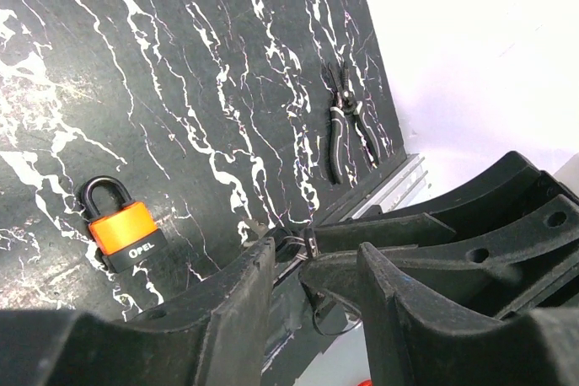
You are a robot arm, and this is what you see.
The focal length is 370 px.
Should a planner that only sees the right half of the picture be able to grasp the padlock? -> no
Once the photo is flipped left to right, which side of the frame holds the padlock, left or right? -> right
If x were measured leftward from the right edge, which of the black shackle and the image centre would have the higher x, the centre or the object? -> the object
